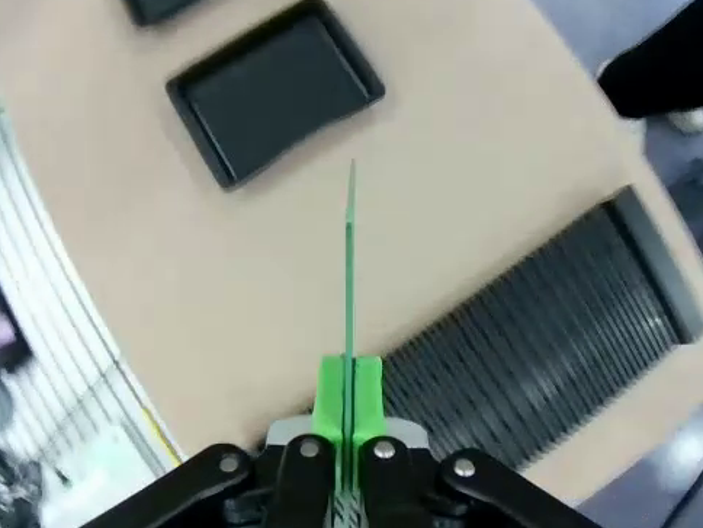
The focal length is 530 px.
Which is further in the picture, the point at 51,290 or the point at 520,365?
the point at 51,290

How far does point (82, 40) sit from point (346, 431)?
23.94 inches

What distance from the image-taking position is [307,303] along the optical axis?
1.700 feet

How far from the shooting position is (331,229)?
1.701 feet

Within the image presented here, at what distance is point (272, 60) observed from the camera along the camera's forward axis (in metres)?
0.52

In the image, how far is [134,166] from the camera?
52.6 cm

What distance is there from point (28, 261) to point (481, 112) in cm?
65.5

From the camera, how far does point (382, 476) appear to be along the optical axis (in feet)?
0.32

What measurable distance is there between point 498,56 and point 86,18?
0.49m

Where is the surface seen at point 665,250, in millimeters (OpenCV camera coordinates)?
(320, -11, 461)

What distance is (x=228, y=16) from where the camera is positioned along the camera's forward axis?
52.4 centimetres

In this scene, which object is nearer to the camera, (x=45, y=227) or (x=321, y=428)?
(x=321, y=428)

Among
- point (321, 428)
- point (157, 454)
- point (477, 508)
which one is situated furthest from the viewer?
point (157, 454)

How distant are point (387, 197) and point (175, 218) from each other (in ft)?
0.73

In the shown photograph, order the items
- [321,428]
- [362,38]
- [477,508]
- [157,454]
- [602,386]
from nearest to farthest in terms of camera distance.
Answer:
[477,508] < [321,428] < [602,386] < [362,38] < [157,454]

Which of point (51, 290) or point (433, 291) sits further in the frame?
point (51, 290)

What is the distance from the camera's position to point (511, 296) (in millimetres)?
492

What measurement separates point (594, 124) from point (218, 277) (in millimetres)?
435

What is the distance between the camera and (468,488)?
0.307 ft

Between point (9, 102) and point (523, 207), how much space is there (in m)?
0.62

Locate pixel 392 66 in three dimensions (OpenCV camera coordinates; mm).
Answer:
(44, -207, 519)

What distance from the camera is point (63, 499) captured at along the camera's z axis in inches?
23.57

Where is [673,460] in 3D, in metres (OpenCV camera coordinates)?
(1.043, 0.641, 1.375)
